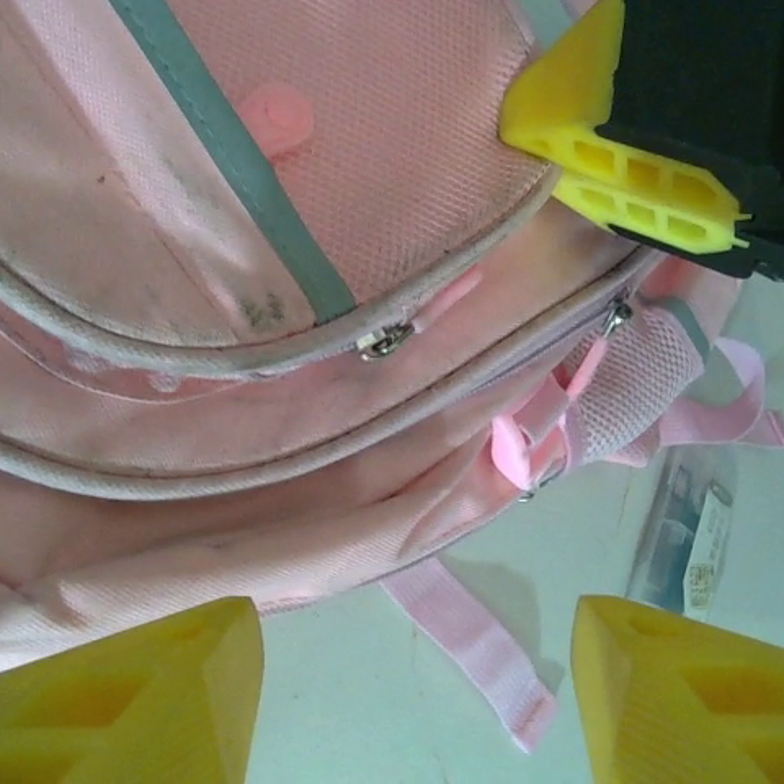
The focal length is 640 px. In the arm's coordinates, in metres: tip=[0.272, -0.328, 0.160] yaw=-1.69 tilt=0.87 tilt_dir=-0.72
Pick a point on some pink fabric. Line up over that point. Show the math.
Pink fabric: at (443, 608)
Spot straight below the gripper: (176, 584)
Error right in the picture ≈ 0.105 m
Error up in the picture ≈ -0.014 m
Picture right, in the arm's axes = (cos(yaw), sin(yaw)) = (cos(-1.69), sin(-1.69)) = (-0.119, -0.993)
Picture up, in the arm's axes = (-sin(yaw), cos(yaw)) = (0.993, -0.119)
Move = error right * picture right + error up * picture up = 0.105 * (-0.119, -0.993) + (-0.014) * (0.993, -0.119) = (-0.026, -0.103) m
Target = tip + move = (0.272, -0.328) + (-0.026, -0.103) = (0.246, -0.431) m
Length of the move = sqrt((-0.026)^2 + (-0.103)^2) = 0.106 m
Already lined up (within 0.02 m)? 0.106 >= 0.02, so no
